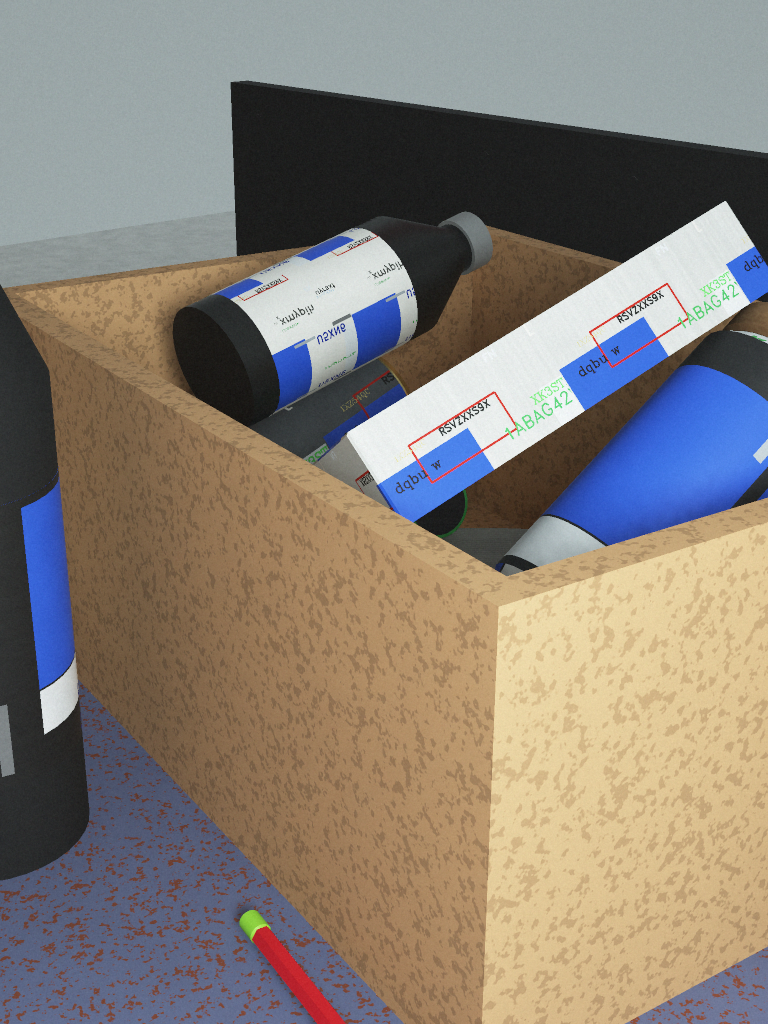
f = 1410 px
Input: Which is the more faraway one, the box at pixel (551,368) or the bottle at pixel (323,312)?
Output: The more distant is the bottle.
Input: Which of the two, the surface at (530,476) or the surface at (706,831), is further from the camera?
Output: Probably the surface at (530,476).
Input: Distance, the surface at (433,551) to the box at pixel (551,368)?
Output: Straight line: 11.6 centimetres.
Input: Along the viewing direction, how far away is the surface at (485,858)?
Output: 40.0 centimetres or so.
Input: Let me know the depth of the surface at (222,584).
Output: Roughly 51.0 centimetres.
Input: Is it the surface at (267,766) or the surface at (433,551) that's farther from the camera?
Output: The surface at (267,766) is the more distant one.
